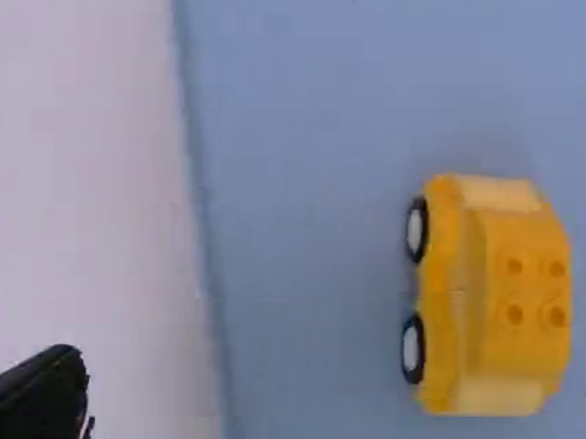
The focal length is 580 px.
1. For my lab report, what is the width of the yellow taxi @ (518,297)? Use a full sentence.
For the yellow taxi @ (518,297), the width is 6.0 cm.
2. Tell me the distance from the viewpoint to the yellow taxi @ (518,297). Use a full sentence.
The camera is separated from the yellow taxi @ (518,297) by 20.0 cm.
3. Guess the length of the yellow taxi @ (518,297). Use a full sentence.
Based on the photo, the length of the yellow taxi @ (518,297) is estimated at 9.1 cm.
